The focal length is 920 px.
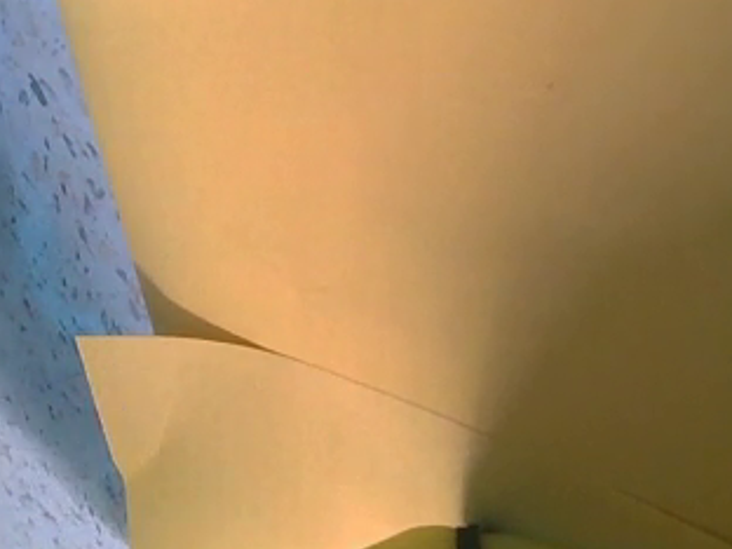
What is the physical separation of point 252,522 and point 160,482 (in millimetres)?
25

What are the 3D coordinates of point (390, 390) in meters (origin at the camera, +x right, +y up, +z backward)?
(0.003, -0.012, -0.094)

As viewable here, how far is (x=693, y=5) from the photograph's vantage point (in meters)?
0.055

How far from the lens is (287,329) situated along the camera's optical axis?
0.105m

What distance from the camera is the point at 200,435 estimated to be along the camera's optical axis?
0.428ft

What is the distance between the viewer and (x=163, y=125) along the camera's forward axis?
0.357 feet

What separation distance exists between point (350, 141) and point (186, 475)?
7.2 centimetres

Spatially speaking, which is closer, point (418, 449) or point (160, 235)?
point (418, 449)

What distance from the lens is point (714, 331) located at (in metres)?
0.062

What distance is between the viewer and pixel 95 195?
133 millimetres

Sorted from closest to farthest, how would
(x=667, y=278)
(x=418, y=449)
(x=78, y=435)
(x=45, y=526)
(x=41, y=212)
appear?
(x=667, y=278) → (x=418, y=449) → (x=41, y=212) → (x=78, y=435) → (x=45, y=526)

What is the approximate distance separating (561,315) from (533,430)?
13 mm

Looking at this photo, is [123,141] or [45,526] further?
[45,526]

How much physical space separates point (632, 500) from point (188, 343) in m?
0.066

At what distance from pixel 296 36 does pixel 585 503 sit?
0.049 metres

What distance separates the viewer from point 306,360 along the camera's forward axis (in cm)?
10.4

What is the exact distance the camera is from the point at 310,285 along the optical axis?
0.098 meters

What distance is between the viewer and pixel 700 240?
61 mm

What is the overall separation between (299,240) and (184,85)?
22 mm

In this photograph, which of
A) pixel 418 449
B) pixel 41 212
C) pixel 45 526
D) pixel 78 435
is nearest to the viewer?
pixel 418 449

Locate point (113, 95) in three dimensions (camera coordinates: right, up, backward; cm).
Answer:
(-3.1, 2.2, -11.5)

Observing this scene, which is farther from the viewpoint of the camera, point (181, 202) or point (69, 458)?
point (69, 458)

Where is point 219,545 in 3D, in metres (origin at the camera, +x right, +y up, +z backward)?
(-0.021, -0.040, -0.140)
